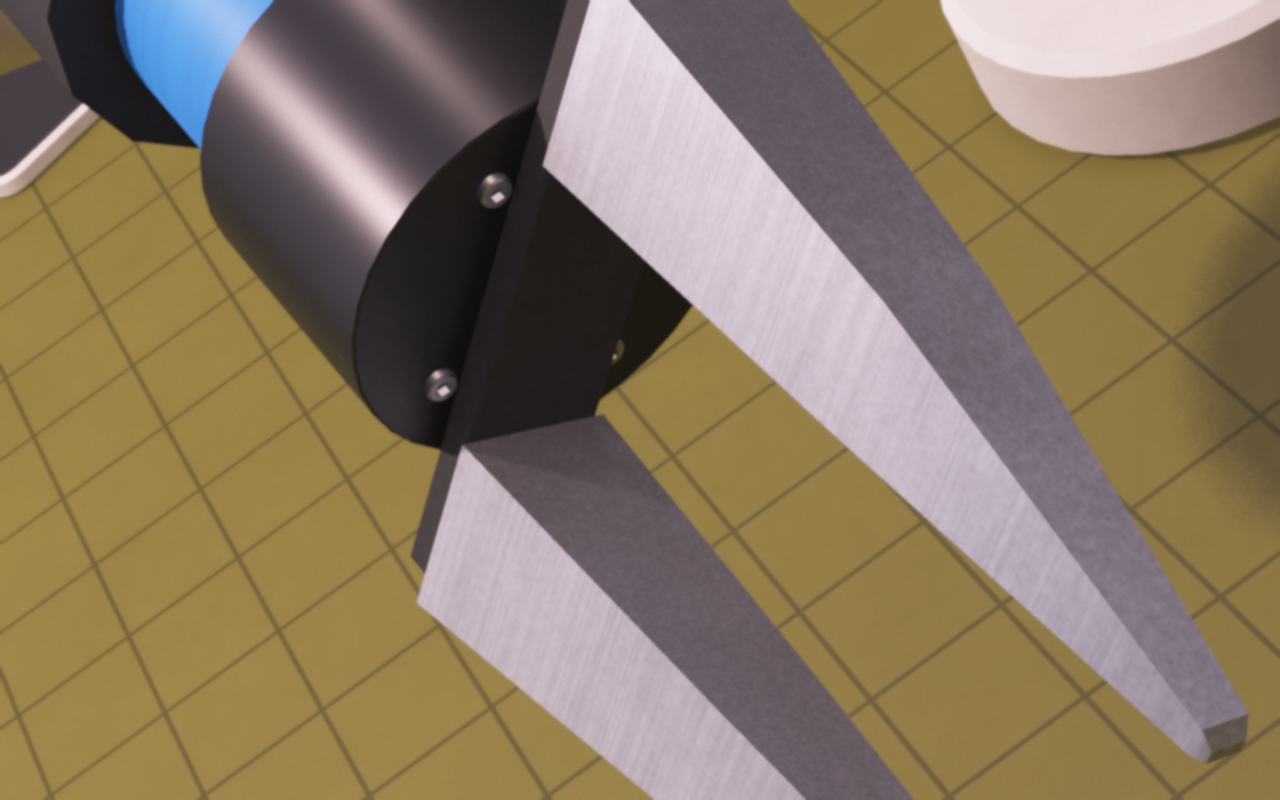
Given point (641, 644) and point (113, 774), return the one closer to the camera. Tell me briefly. Point (641, 644) and point (113, 774) differ in depth, and the closer of them is point (641, 644).
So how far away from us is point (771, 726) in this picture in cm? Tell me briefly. Point (771, 726) has a depth from the camera of 38.5 cm.
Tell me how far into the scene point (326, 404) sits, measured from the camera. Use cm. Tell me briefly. Along the camera's viewing axis, point (326, 404) is 80.3 cm out.
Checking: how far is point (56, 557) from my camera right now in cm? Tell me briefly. Point (56, 557) has a depth from the camera of 81.1 cm.
